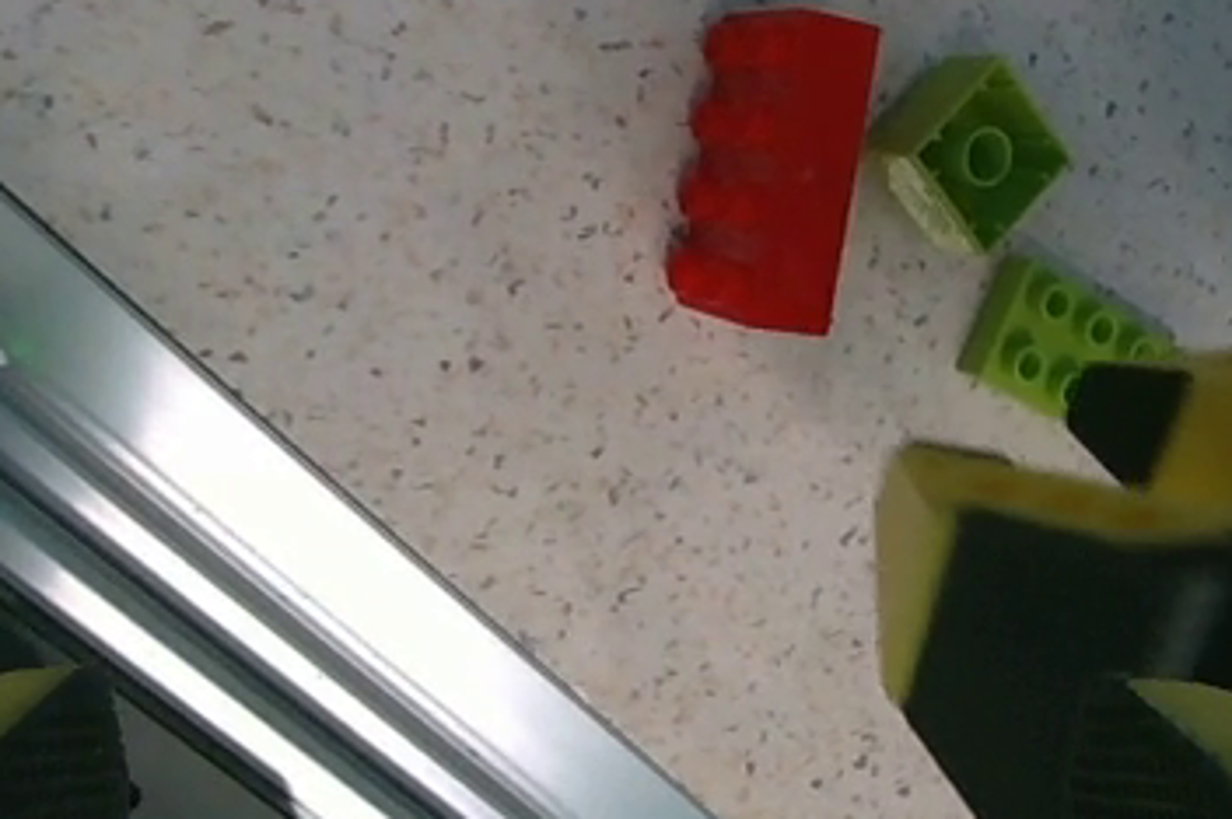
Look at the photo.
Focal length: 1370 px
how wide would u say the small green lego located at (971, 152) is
3.7 centimeters
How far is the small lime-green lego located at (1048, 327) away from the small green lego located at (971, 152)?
5.1 centimeters
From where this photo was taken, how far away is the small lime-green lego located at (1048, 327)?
32.4 centimeters
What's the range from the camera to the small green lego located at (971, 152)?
30.5 centimeters
